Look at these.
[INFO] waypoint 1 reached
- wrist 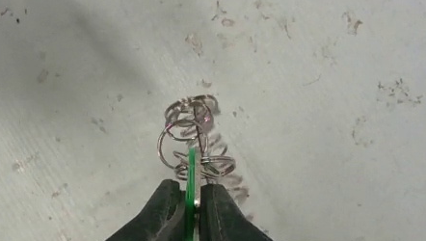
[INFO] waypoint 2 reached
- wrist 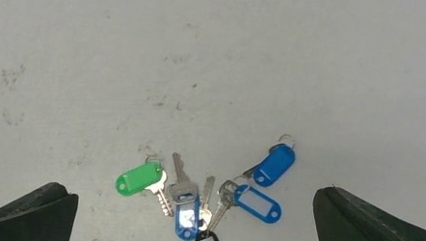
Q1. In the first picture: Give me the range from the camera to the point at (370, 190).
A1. Around 32.9 cm.

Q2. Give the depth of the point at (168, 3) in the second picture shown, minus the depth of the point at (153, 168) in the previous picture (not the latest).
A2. 16.1 cm.

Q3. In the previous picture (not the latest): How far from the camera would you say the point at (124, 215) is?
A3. Around 30.9 cm.

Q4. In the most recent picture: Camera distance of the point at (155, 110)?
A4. Around 43.3 cm.

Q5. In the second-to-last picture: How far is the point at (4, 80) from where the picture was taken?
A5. Around 32.1 cm.

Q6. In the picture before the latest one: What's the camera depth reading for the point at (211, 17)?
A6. Around 34.5 cm.

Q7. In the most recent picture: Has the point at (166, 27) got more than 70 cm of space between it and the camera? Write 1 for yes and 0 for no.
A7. 0

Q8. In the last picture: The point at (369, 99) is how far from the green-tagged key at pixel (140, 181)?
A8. Around 24.7 cm.

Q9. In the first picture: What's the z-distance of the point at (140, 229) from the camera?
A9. Around 9.5 cm.

